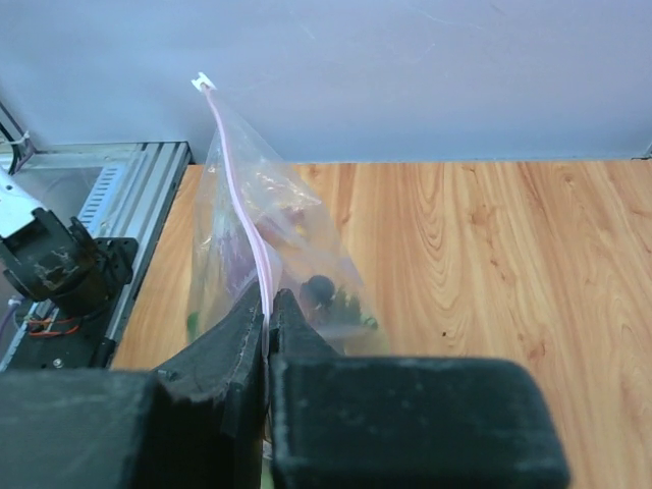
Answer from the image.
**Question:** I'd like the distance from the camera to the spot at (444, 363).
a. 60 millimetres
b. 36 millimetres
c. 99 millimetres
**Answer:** b. 36 millimetres

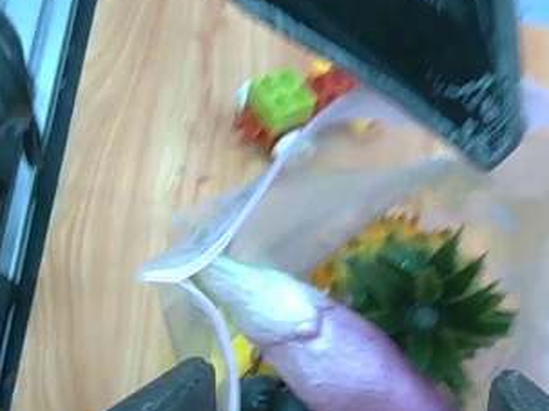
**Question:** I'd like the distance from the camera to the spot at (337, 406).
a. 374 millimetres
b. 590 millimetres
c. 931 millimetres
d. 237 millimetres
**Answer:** d. 237 millimetres

